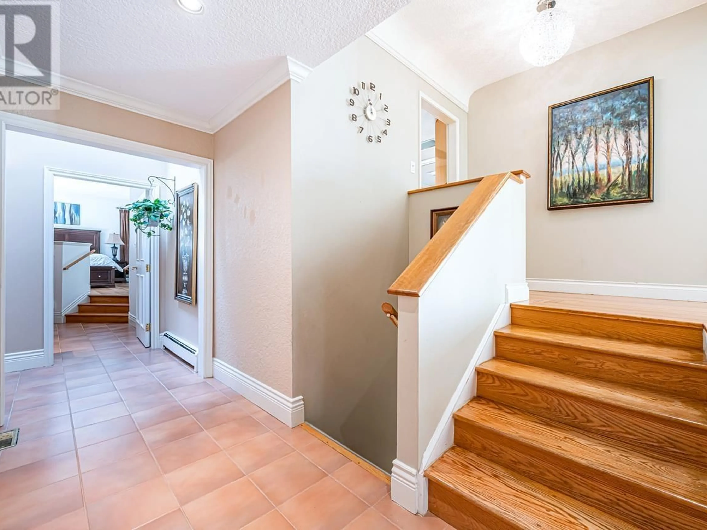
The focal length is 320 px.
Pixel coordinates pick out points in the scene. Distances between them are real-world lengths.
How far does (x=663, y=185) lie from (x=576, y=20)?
1.78m

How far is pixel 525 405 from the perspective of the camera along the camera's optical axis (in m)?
1.61

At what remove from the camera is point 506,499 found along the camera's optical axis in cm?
125

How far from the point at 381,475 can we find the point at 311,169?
1981mm

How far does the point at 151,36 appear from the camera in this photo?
6.17 ft

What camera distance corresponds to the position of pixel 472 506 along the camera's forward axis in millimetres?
1270

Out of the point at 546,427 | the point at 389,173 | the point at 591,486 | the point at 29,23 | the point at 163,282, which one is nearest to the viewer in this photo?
the point at 591,486

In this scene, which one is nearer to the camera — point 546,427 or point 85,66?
point 546,427

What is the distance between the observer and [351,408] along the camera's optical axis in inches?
104

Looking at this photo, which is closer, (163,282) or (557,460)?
(557,460)

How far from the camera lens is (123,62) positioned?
2123mm

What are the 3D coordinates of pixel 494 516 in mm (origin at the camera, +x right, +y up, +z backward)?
(552, -981, -1211)

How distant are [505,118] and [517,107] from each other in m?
0.17

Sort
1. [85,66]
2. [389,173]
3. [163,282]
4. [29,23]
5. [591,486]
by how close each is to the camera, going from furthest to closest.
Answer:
1. [163,282]
2. [389,173]
3. [85,66]
4. [29,23]
5. [591,486]

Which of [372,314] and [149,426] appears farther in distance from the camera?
[372,314]

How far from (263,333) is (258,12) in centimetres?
203

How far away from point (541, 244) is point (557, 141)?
1.16m

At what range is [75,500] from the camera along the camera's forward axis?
1504mm

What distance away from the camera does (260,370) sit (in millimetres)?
2487

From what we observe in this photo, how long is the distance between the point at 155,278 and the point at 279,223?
9.35ft

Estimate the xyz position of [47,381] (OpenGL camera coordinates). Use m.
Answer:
(-2.76, -1.06, -2.96)

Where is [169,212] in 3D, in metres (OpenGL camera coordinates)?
(-2.22, 0.64, -3.90)

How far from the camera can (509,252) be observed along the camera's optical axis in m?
2.18
